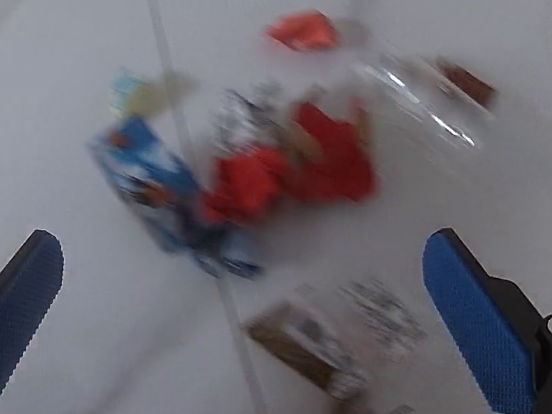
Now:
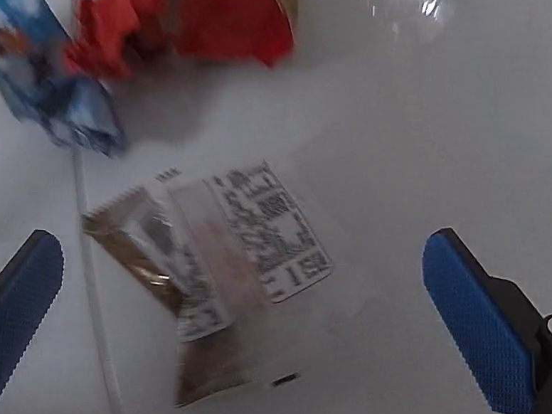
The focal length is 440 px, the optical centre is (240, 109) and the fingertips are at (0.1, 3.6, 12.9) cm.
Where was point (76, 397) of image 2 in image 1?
out of view
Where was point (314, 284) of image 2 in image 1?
[416, 347]
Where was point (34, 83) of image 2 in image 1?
[184, 228]
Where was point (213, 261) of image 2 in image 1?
[353, 343]
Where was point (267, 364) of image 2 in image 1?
[389, 403]
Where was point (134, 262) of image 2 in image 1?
[285, 352]
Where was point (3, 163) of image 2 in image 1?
[156, 289]
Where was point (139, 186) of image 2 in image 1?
[283, 300]
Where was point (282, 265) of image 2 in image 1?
[394, 338]
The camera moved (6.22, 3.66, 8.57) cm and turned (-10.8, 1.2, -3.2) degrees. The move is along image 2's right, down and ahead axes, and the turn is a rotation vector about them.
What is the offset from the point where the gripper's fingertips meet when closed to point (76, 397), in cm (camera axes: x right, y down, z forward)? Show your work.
Same point in image 1: out of view, so can't triangulate
Depth ~ 15.7 cm
Right of the camera ~ -7.4 cm
Down from the camera ~ 13.0 cm
Offset = (right, down, depth) - fingertips = (-7.4, 13.0, 15.7) - (0.1, 3.6, 12.9) = (-7.5, 9.4, 2.8) cm
Between the fingers? no
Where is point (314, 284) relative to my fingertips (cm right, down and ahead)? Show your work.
Same point in image 1: (416, 347)
Lens distortion: too large to triangulate
Depth ~ 14.6 cm
Right of the camera ~ 2.6 cm
Down from the camera ~ 6.2 cm
Offset = (right, down, depth) - fingertips = (2.6, 6.2, 14.6) - (0.1, 3.6, 12.9) = (2.5, 2.6, 1.7) cm
Between the fingers? no
